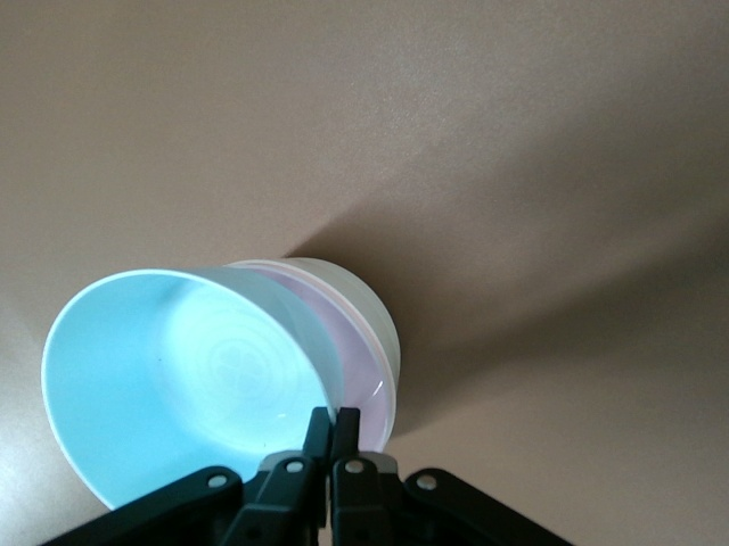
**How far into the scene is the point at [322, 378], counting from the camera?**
roughly 14.6 cm

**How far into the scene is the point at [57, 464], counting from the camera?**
roughly 41.2 cm

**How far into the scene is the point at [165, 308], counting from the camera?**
roughly 18.7 cm

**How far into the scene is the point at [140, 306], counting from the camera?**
roughly 17.8 cm

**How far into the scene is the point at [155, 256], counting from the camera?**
roughly 28.3 cm

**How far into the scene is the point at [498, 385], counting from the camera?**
roughly 22.0 cm

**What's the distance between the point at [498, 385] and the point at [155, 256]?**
roughly 22.2 cm

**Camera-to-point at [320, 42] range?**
roughly 20.4 cm

